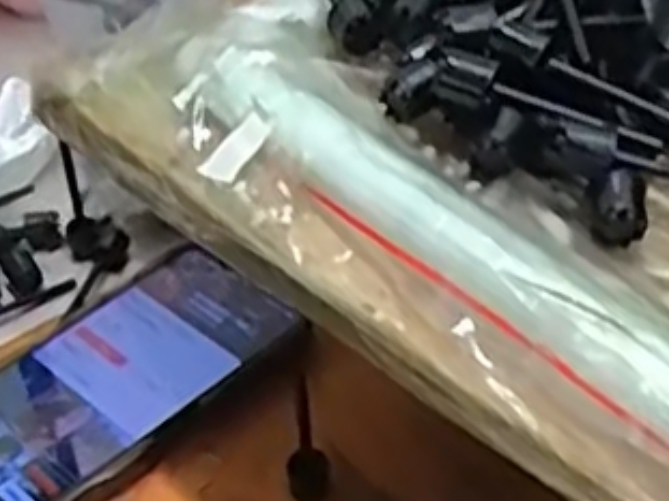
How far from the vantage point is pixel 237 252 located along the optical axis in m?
0.360

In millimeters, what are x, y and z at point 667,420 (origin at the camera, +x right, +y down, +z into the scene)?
(73, 37, 270)

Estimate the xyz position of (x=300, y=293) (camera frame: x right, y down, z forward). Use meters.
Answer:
(-0.010, 0.012, 0.344)

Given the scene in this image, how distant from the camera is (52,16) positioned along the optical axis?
56.0cm

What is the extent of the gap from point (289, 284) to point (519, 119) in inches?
3.08

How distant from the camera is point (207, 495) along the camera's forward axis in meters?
0.438

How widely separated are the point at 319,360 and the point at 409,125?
0.140 m

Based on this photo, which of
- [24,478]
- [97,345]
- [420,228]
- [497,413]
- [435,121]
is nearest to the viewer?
[497,413]

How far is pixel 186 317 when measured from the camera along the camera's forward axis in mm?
491

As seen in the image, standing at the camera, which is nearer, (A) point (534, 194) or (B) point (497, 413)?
(B) point (497, 413)

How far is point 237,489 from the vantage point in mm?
441

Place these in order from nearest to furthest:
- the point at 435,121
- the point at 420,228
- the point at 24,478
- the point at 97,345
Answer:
the point at 420,228
the point at 435,121
the point at 24,478
the point at 97,345

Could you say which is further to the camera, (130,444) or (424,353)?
(130,444)

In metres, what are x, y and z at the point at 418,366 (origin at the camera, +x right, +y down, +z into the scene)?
(0.021, 0.030, 0.308)

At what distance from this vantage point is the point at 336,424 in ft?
1.494

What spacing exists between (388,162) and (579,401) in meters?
0.094

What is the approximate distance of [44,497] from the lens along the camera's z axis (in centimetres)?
43.0

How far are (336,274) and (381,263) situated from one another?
0.53 inches

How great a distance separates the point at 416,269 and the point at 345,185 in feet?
0.122

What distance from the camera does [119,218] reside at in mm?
550

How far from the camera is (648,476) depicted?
27.0cm

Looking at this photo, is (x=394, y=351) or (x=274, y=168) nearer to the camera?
(x=394, y=351)

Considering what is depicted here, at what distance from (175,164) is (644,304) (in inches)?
5.79
